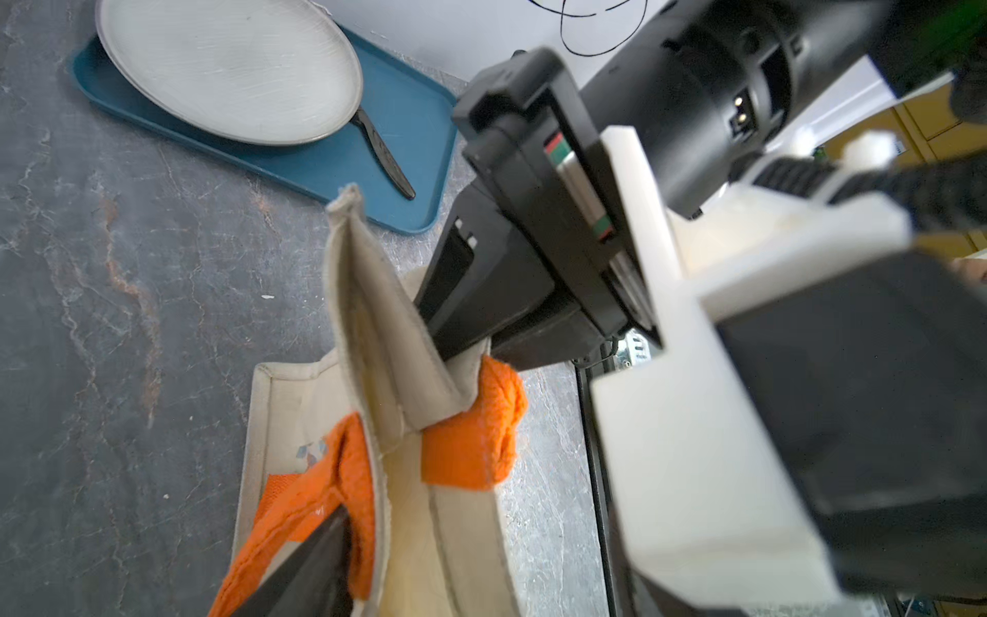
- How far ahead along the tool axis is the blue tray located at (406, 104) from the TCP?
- ~42.4 centimetres.
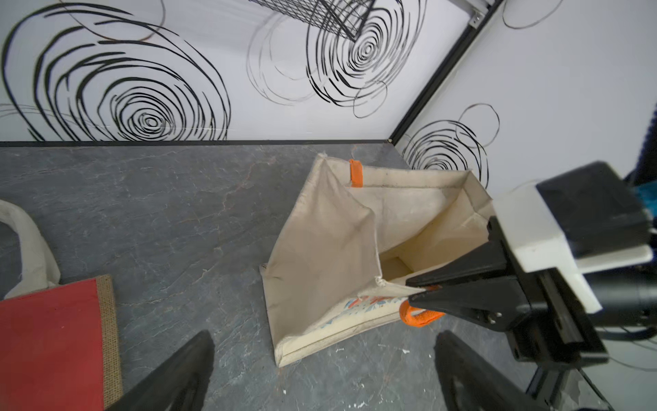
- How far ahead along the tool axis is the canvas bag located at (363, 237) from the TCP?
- ~11.3 centimetres.
